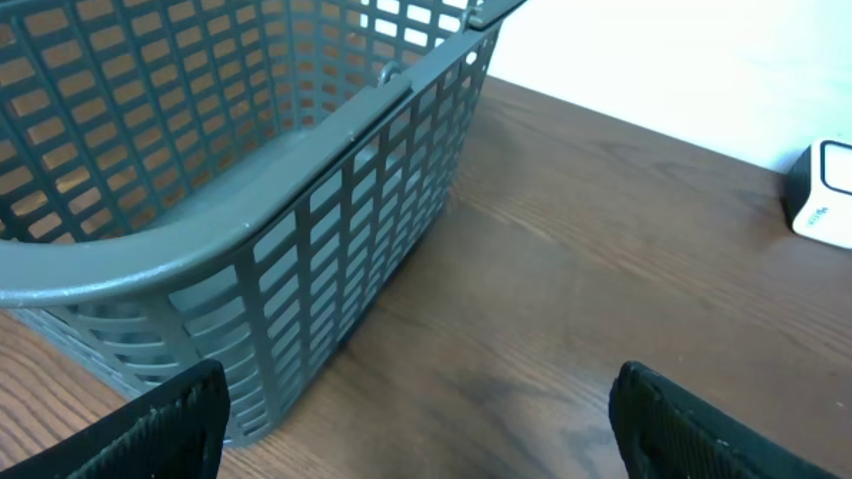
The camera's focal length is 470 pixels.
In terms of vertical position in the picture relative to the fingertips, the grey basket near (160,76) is further up.
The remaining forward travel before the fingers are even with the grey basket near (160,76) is 35.3 centimetres.
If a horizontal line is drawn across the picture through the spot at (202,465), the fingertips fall above it.
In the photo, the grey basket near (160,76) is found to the left of the gripper.
